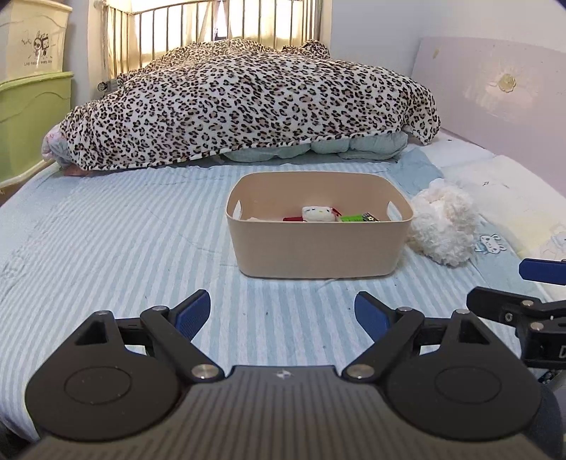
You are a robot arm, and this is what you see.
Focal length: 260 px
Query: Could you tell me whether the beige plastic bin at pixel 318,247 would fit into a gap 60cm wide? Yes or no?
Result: yes
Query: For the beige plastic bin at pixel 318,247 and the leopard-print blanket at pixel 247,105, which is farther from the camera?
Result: the leopard-print blanket
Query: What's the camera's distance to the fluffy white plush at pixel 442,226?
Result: approximately 42.8cm
